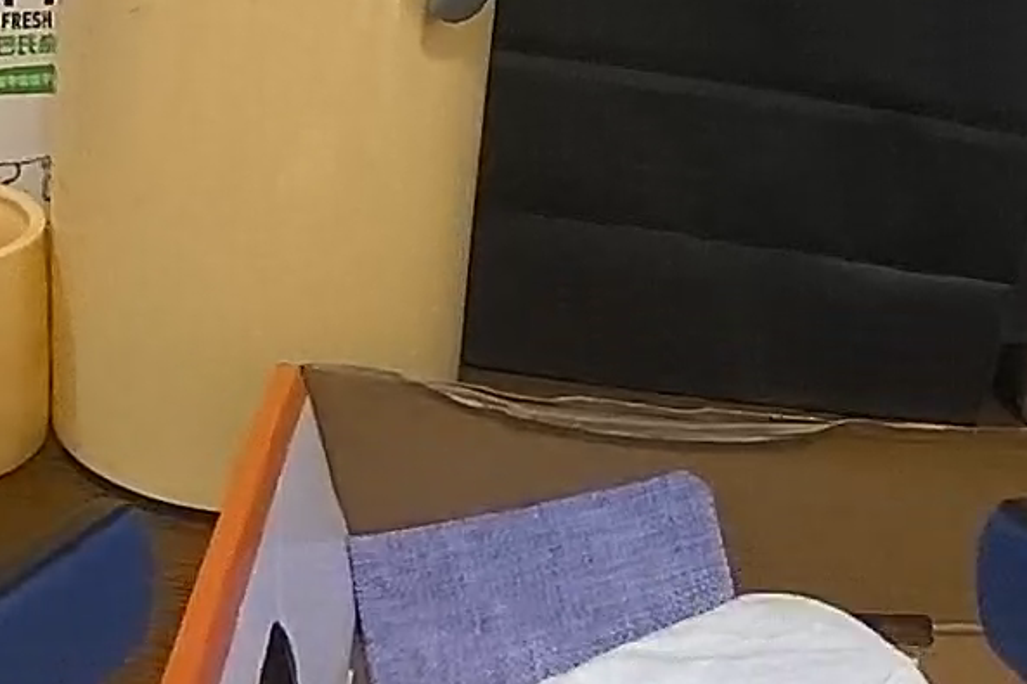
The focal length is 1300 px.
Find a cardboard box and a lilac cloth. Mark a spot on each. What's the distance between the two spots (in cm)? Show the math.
Cardboard box: pixel (820, 475), depth ≈ 34.6 cm
Lilac cloth: pixel (542, 596), depth ≈ 32.7 cm
Offset across the image ≈ 8.1 cm
Depth offset = 34.6 - 32.7 = 1.9 cm
Straight-line distance = sqrt(offset across the image^2 + depth offset^2) = sqrt(8.1^2 + 1.9^2) = 8.3 cm
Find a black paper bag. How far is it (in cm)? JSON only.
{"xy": [776, 7], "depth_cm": 49.0}
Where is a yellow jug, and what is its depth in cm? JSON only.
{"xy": [274, 111], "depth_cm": 35.3}
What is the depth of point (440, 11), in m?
0.355
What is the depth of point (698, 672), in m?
0.229
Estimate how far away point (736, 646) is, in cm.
23.6
